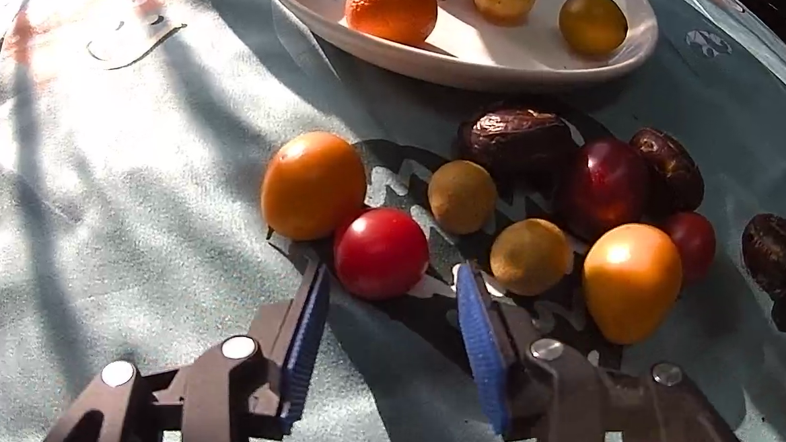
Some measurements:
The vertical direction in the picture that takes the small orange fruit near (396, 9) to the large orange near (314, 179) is down.
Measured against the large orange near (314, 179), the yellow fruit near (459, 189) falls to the right in the image.
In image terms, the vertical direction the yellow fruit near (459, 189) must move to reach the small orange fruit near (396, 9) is up.
